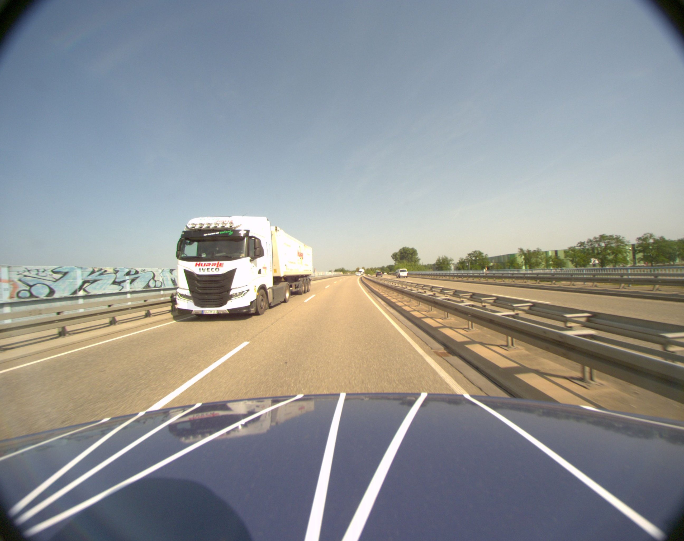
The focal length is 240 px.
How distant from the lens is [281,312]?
10.2m

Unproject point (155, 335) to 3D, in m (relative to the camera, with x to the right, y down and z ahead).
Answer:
(-5.45, 1.81, 6.97)

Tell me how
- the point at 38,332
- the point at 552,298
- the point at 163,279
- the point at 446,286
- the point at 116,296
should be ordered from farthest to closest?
the point at 446,286, the point at 163,279, the point at 552,298, the point at 116,296, the point at 38,332

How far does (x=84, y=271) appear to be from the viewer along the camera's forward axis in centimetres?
951

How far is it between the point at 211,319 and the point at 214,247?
9.79ft

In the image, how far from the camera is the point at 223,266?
798cm

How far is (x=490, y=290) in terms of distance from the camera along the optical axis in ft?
57.4

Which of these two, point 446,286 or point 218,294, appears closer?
point 218,294

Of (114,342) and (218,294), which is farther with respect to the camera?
(218,294)

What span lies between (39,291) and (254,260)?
717cm

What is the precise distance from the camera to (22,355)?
17.4 feet

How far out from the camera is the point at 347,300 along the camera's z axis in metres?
14.0

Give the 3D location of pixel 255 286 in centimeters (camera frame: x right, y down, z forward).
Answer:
(-317, 47, 866)

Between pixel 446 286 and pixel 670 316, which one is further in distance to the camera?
pixel 446 286

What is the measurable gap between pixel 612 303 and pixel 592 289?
3.82 meters

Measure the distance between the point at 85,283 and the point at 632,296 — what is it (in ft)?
76.9

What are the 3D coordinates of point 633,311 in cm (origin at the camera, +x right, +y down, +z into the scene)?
(1047, 137, 867)

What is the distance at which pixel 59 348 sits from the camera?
5.74 m

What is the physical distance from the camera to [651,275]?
10903 millimetres

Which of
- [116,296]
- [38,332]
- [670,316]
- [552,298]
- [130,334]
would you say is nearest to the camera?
[38,332]

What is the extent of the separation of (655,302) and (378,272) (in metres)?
60.5

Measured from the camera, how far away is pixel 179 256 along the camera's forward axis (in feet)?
27.5

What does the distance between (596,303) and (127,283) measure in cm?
2116
